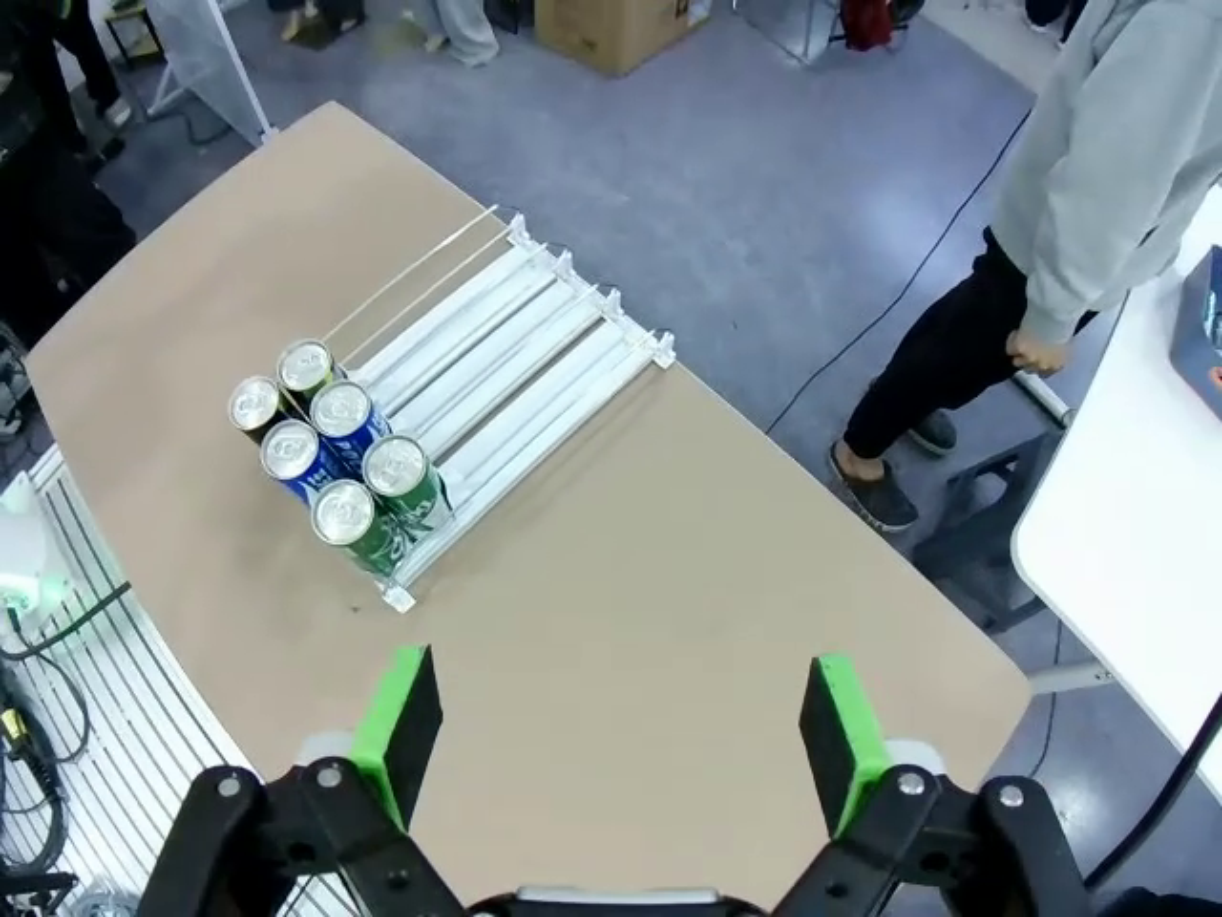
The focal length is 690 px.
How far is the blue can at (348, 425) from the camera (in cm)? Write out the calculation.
True size: about 5.1 cm
Endpoints: (326, 445), (373, 405)
Size in pixels = sqrt((373 - 326)^2 + (445 - 405)^2) = 62 px
Depth = focal length * true size / size in pixels = 690 * 5.1 / 62 = 56.8 cm
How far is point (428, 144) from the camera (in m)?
1.953
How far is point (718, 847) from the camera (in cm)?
55.6
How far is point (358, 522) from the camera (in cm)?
50.3
